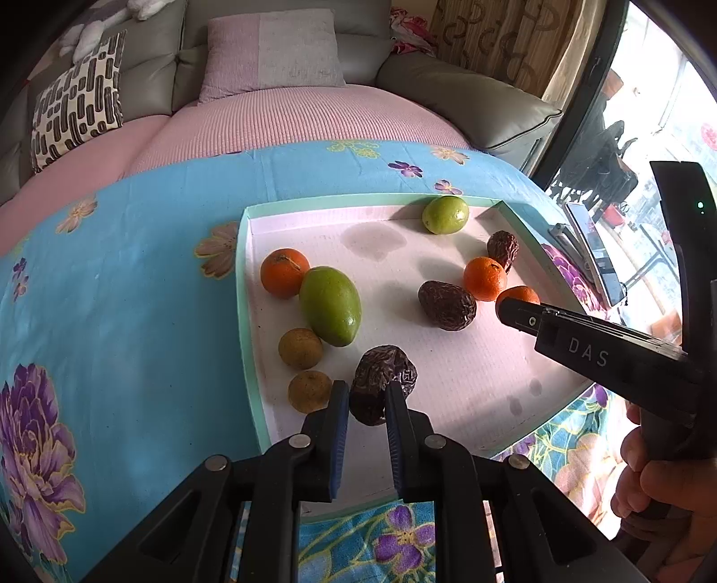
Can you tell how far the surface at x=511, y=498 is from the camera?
54 mm

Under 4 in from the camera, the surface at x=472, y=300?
No

